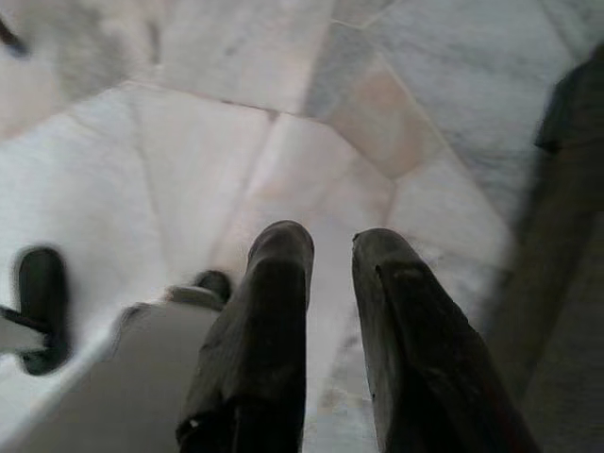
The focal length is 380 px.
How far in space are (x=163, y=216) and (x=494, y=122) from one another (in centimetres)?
58.7

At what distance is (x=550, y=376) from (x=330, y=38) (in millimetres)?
564

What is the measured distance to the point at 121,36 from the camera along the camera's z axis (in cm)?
58.9

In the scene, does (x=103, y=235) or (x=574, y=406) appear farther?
(x=103, y=235)

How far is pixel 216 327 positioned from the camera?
0.064m

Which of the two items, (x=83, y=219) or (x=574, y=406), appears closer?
(x=574, y=406)

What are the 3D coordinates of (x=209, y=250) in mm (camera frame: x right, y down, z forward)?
(-149, 46, 624)

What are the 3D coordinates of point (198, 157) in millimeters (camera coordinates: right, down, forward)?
(-163, -106, 613)

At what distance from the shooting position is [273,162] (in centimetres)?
62.2

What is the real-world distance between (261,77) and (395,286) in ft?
1.979

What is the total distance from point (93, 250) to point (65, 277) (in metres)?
0.061

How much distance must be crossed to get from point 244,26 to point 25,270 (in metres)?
0.515

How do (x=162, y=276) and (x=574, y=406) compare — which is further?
(x=162, y=276)

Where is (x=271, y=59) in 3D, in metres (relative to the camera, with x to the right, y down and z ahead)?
(-0.045, -0.265, 0.613)

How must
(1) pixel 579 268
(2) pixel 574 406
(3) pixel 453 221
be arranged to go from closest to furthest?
(2) pixel 574 406, (1) pixel 579 268, (3) pixel 453 221

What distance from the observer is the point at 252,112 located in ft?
2.013

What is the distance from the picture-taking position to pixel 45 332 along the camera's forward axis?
56.6 centimetres

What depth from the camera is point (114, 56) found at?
58.9 cm

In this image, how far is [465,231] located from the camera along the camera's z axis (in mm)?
661

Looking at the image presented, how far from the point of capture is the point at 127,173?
609 millimetres

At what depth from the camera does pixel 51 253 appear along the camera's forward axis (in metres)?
0.596

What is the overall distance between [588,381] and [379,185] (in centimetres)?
38.5

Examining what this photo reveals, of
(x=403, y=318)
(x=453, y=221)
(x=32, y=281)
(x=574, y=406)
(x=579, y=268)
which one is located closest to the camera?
(x=403, y=318)
